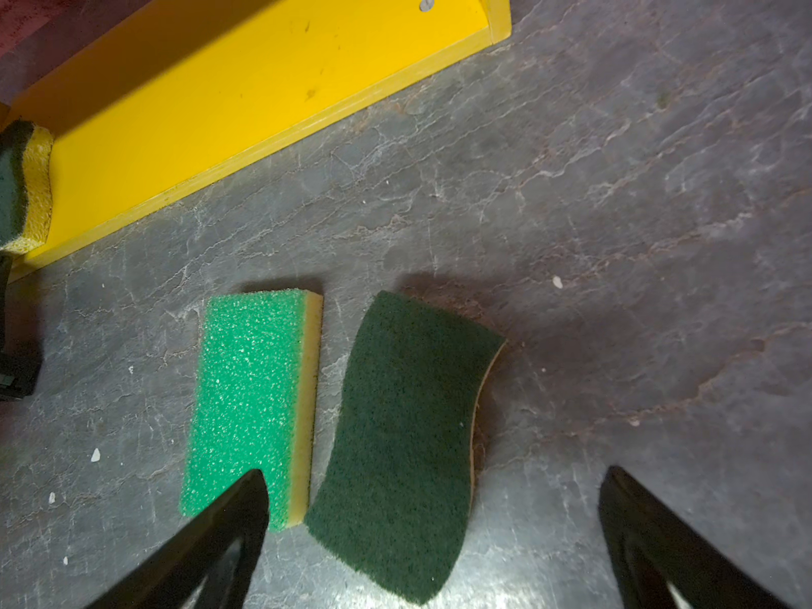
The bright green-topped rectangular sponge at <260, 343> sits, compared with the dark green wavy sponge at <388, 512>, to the left in the photo.
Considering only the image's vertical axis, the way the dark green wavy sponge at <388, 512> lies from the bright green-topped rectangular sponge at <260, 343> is down.
